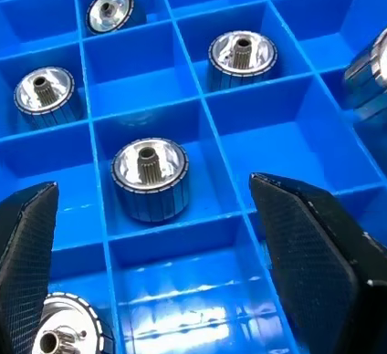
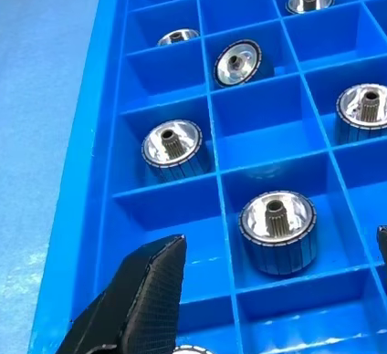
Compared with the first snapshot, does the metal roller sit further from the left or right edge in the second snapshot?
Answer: left
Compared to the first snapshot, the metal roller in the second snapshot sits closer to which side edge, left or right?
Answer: right
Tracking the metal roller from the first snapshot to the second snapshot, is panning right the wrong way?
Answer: no
